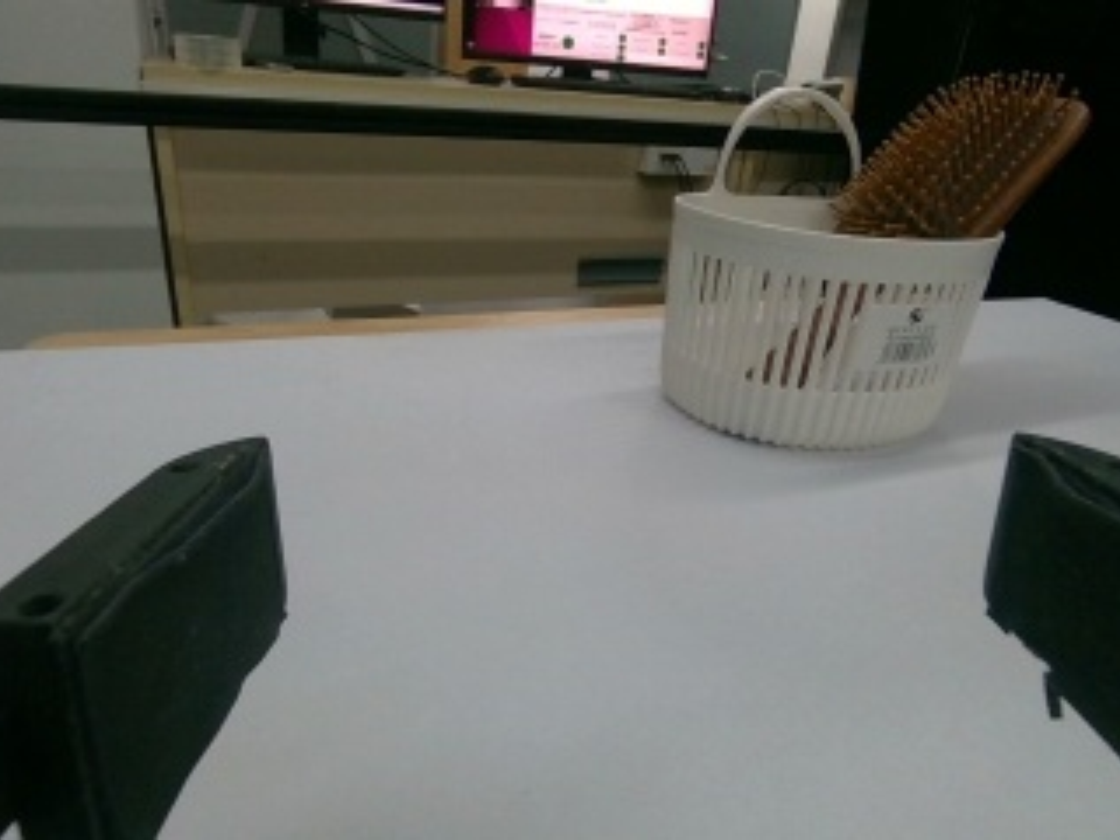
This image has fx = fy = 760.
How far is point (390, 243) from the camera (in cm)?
147.1
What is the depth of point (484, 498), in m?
0.297
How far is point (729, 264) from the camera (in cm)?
33.2
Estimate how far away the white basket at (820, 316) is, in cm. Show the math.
True span ≈ 14.1 cm
Edges: (674, 225), (963, 332)
Apparent span = √((963 - 674)² + (332 - 225)²) = 308 px
Depth = focal length × true span / apparent span = 760 × 14.1 / 308 = 34.8 cm
